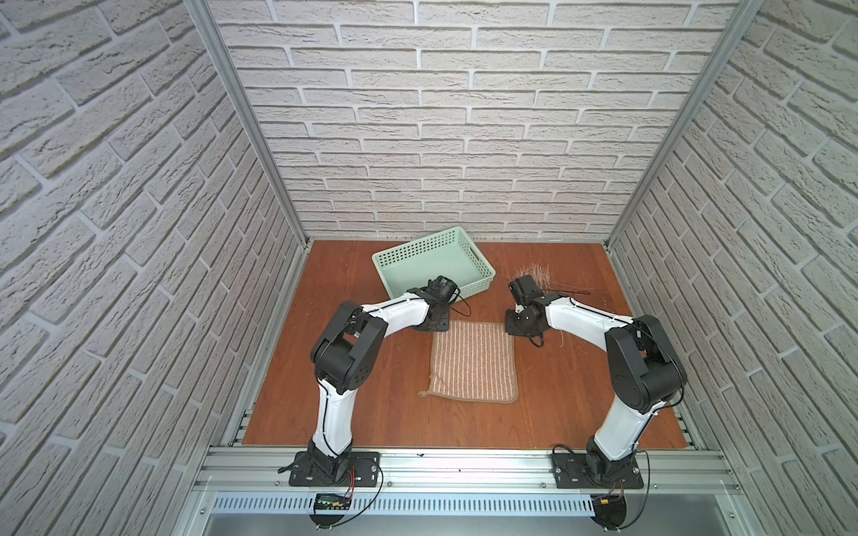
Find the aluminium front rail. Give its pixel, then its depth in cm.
(477, 491), 74.2 cm
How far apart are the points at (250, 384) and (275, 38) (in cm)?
90.8
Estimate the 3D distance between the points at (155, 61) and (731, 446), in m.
1.473
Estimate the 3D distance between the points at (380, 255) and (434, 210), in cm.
25.5
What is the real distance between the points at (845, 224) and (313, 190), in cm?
125.2
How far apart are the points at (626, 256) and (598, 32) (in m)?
0.728
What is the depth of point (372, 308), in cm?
58.8
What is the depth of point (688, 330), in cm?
88.4
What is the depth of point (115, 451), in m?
0.553
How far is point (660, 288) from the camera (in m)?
0.995
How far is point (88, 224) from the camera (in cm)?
49.6
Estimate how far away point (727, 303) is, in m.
0.761
